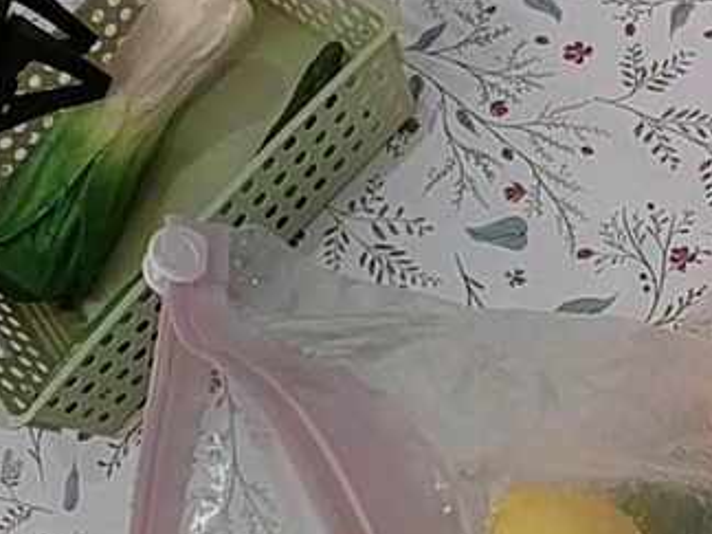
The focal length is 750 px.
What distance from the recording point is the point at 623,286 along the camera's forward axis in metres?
0.36

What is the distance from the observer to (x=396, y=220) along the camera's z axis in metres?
0.41

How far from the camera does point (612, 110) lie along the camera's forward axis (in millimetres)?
398

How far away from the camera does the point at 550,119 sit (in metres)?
0.41

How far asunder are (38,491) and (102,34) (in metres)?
0.30

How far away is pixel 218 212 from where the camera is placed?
14.10 inches

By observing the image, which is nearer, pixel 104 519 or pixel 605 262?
pixel 605 262

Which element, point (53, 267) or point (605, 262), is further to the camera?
point (53, 267)

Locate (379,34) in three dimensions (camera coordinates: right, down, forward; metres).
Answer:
(0.011, -0.121, 0.377)

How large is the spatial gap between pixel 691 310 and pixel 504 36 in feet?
0.67

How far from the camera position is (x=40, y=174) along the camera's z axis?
0.43 m

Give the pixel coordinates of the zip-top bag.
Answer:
[361, 416]

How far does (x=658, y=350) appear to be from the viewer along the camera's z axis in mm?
311

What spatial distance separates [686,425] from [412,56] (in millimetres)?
279

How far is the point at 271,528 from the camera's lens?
36.4cm

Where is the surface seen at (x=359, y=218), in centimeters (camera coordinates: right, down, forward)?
(0.2, -2.7, 42.0)

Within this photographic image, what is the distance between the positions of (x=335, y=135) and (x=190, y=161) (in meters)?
0.12

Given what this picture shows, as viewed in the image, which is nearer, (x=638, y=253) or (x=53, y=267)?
(x=638, y=253)
